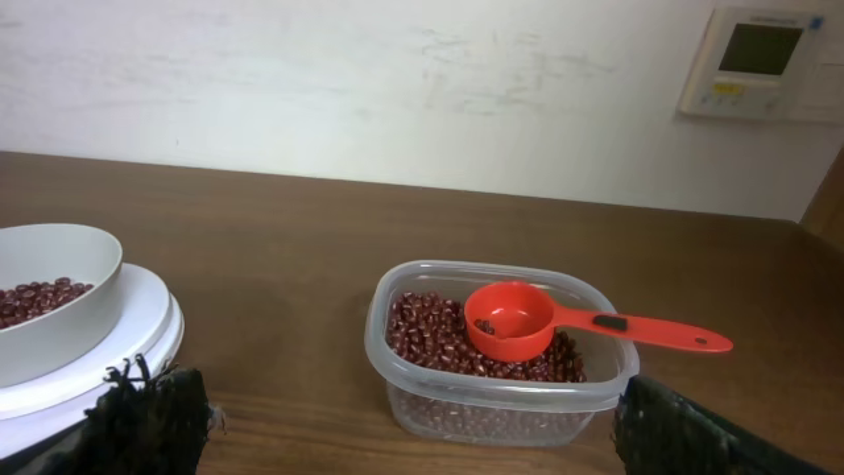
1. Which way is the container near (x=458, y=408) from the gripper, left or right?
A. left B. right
B. right
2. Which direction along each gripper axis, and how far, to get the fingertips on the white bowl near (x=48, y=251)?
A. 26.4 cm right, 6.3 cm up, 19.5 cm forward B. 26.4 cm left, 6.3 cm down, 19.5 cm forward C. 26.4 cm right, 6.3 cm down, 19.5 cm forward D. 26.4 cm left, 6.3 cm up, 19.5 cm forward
B. 26.4 cm left, 6.3 cm down, 19.5 cm forward
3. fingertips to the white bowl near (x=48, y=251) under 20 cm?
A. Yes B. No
B. No
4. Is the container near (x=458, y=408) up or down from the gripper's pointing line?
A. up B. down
B. down
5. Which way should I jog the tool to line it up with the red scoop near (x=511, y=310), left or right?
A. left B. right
B. right
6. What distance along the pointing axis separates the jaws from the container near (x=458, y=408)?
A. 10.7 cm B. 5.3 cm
A. 10.7 cm
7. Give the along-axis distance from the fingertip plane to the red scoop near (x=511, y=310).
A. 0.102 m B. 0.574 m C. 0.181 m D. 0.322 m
C. 0.181 m
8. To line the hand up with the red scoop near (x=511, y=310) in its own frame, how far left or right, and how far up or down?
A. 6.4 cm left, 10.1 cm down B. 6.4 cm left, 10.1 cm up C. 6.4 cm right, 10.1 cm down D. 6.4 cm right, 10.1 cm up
C. 6.4 cm right, 10.1 cm down
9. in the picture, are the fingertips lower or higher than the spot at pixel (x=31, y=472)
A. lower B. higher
B. higher
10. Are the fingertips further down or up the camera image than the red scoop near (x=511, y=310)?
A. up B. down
B. down
